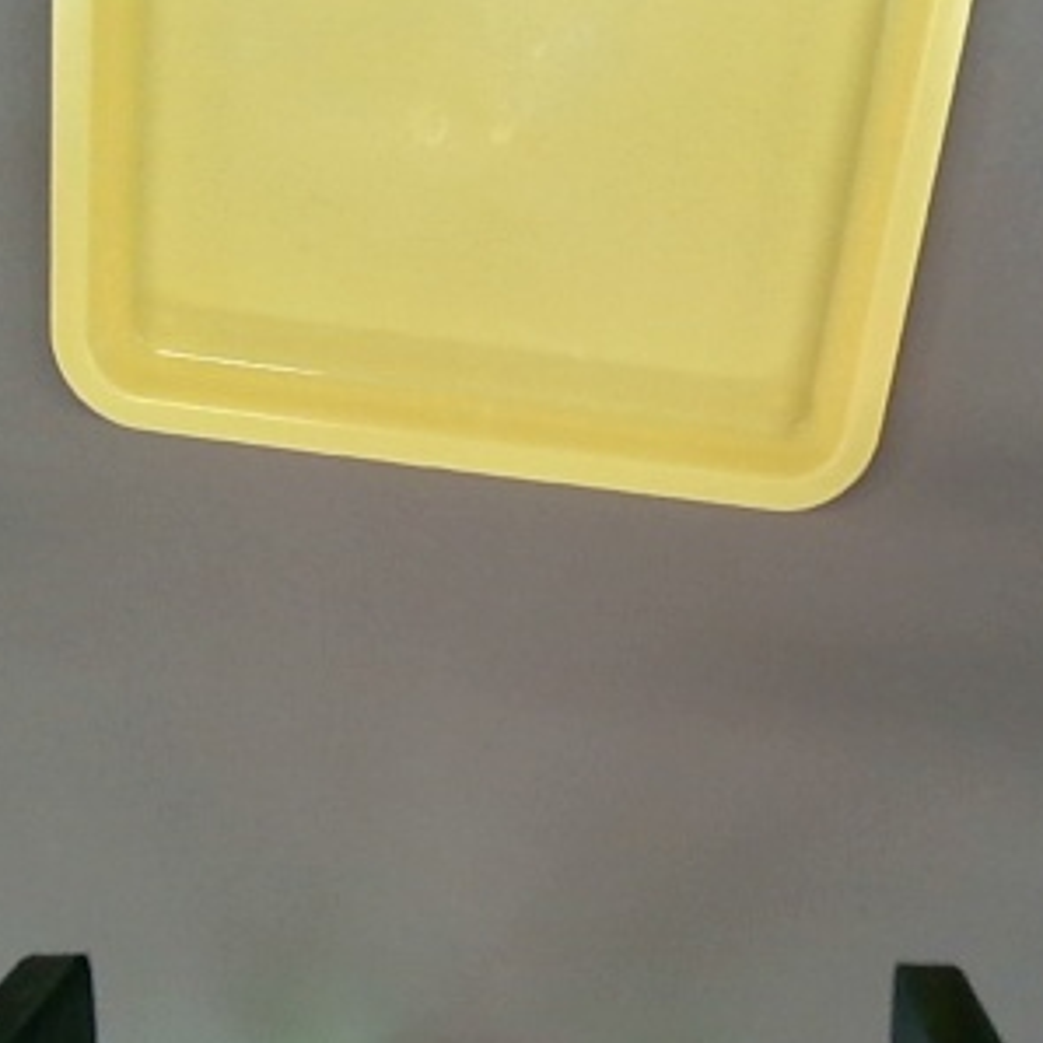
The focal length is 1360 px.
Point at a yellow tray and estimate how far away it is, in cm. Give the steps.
Pixel: (502, 85)
Opposite edges: (52, 47), (932, 177)
Size in pixels = sqrt((932 - 52)**2 + (177 - 47)**2) = 890 px
Actual size ~ 33.4 cm
Depth = focal length * actual size / size in pixels = 1360 * 33.4 / 890 = 51.0 cm
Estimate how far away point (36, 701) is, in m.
0.615
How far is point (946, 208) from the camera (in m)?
0.544
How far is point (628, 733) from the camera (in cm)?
62.1
